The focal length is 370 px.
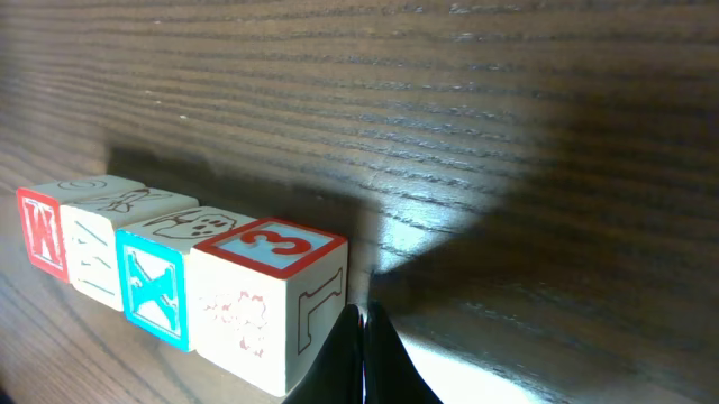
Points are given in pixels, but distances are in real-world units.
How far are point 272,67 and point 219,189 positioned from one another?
4.5 cm

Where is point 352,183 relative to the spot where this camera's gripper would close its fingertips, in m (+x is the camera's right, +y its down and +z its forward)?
(-0.001, -0.039, 0.002)

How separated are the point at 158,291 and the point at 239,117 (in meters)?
0.054

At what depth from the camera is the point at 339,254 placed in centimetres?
9.5

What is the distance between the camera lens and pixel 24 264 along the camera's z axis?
0.219 m

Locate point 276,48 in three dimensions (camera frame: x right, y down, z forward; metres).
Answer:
(-0.022, -0.041, 0.099)

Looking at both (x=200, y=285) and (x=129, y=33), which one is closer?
(x=200, y=285)

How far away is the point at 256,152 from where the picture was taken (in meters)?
0.110

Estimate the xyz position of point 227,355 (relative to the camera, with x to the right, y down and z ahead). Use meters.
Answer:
(-0.032, 0.038, 0.089)

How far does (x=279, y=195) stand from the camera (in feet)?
0.360

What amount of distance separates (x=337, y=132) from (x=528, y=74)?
4.6 centimetres

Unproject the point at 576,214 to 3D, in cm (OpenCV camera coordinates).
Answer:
(4.4, 0.3, 7.3)

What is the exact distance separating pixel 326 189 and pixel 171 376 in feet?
0.418

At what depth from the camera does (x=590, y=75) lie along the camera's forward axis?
0.220 ft

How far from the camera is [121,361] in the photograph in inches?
7.24

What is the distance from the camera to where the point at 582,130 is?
0.070 m

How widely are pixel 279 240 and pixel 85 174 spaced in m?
0.124

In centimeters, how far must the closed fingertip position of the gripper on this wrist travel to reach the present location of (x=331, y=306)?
0.9

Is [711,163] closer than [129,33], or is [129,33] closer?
[711,163]

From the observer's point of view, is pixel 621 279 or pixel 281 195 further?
pixel 281 195

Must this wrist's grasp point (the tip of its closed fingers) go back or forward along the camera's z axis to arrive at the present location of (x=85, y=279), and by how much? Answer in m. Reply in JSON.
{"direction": "forward", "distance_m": 0.021}

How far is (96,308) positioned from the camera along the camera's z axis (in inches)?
7.30

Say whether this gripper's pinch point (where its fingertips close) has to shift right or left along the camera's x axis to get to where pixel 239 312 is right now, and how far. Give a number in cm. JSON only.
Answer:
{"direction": "left", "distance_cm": 2.6}

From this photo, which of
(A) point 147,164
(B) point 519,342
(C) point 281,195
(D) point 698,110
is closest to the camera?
(D) point 698,110

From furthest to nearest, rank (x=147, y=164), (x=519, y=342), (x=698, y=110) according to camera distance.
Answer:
(x=147, y=164), (x=519, y=342), (x=698, y=110)

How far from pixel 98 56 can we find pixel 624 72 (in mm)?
169

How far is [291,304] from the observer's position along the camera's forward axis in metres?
0.079
